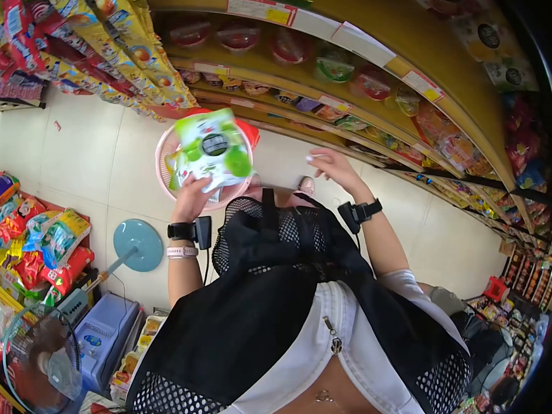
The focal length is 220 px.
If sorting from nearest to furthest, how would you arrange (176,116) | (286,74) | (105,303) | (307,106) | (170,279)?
(170,279) → (286,74) → (307,106) → (176,116) → (105,303)

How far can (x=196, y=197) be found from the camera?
0.425 meters

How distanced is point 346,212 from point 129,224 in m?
1.469

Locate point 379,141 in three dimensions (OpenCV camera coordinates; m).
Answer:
(0.435, -0.264, 0.802)

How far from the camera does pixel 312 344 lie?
6.10 inches

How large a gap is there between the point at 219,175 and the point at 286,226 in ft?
0.565

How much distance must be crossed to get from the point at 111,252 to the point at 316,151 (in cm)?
149.8

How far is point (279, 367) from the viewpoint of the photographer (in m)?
0.138

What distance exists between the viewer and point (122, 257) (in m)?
0.991

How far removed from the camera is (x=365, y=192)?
16.13 inches

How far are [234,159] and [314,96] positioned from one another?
0.289 meters

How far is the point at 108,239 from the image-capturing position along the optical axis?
115.6 centimetres

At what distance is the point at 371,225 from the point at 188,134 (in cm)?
43.9

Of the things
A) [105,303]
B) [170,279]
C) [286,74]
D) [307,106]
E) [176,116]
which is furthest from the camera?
[105,303]

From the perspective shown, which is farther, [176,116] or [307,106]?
[176,116]

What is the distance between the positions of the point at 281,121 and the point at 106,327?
5.189ft

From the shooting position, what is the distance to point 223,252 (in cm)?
43.8

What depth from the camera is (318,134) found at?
109.5 centimetres

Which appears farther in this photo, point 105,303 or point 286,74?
point 105,303

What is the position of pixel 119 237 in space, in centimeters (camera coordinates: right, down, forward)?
(-109.9, 22.1, 124.2)

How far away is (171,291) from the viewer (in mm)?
370

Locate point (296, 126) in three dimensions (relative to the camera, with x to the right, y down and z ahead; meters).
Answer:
(0.115, -0.408, 1.064)

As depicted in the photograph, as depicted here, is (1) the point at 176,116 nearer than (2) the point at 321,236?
No
